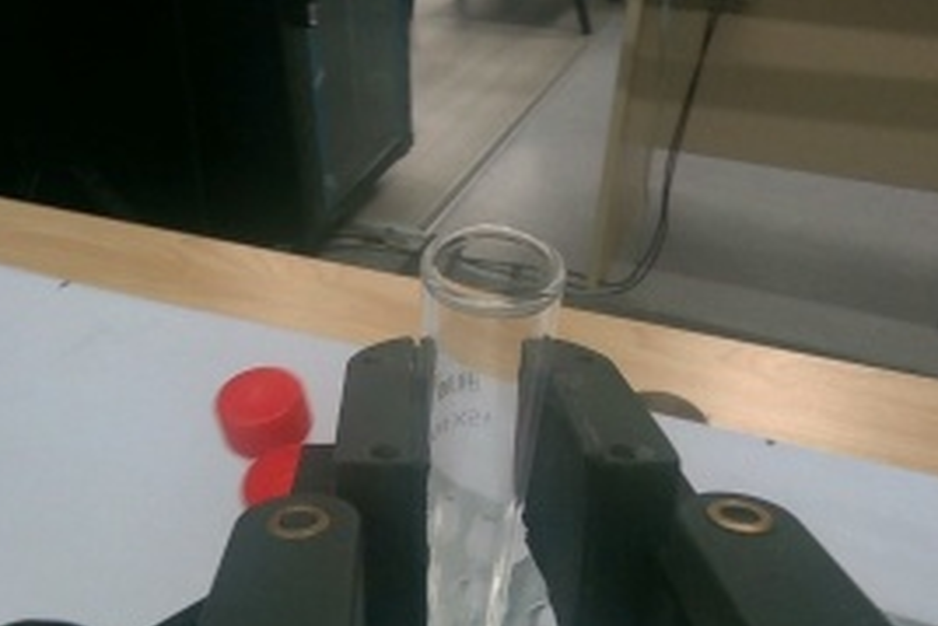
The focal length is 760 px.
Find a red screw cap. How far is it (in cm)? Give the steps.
Location: (264, 396)
Opposite edges: (220, 424), (303, 396)
Apparent size = sqrt((303 - 220)^2 + (424 - 396)^2) = 88 px
Actual size: about 1.9 cm
Depth = focal length * actual size / apparent size = 760 * 1.9 / 88 = 16.4 cm
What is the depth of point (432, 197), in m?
2.003
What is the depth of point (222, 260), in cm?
51.0
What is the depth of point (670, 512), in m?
0.078
